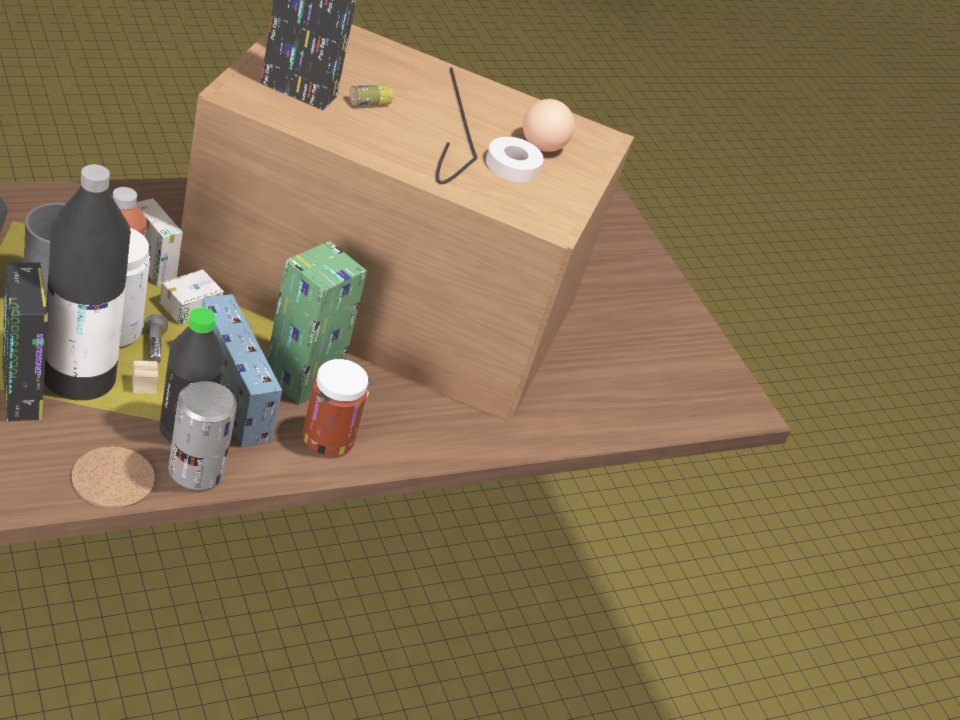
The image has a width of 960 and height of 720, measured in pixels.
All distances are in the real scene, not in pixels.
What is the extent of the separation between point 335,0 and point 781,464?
6.219 ft

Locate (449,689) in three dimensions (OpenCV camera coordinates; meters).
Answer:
(-0.055, 0.594, 2.620)

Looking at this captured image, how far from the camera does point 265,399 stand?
1.737m

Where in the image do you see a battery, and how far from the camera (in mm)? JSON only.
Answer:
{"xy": [371, 95], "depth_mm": 1846}

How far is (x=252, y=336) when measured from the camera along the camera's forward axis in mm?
1795

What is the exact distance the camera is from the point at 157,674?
2.499 meters

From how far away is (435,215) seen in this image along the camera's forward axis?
1.772m

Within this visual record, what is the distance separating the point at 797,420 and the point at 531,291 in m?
1.781

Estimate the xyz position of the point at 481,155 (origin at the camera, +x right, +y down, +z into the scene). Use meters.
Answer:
(0.002, -0.259, 1.842)

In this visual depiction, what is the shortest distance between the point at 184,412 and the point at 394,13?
2972mm

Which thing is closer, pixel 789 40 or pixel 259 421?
pixel 259 421

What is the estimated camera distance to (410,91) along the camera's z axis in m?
1.914

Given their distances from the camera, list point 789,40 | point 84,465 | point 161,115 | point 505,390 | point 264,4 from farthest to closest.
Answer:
point 789,40
point 264,4
point 161,115
point 505,390
point 84,465

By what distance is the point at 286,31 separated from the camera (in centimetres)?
178.4

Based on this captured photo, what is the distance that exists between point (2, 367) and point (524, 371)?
648mm

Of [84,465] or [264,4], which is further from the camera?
[264,4]

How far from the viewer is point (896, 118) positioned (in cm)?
466.5

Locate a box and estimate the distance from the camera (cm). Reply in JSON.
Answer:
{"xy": [245, 373], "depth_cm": 174.4}

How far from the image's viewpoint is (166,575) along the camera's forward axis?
8.717 feet
